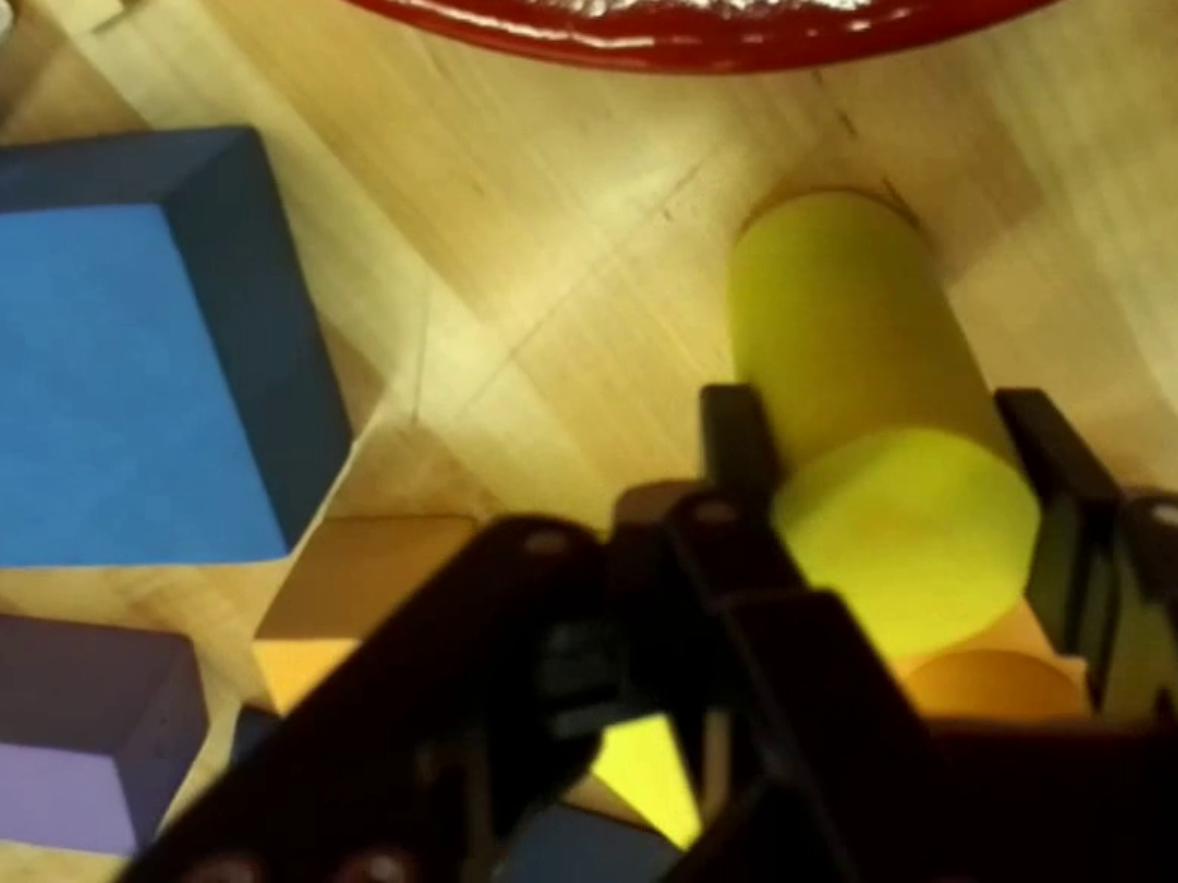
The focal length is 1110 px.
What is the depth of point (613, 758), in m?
0.229
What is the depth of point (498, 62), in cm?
19.6
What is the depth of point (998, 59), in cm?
18.6
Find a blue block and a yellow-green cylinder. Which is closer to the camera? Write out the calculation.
Blue block: pixel (49, 291), depth ~ 18.6 cm
Yellow-green cylinder: pixel (902, 507), depth ~ 14.3 cm
Depths: 14.3 < 18.6
Answer: yellow-green cylinder
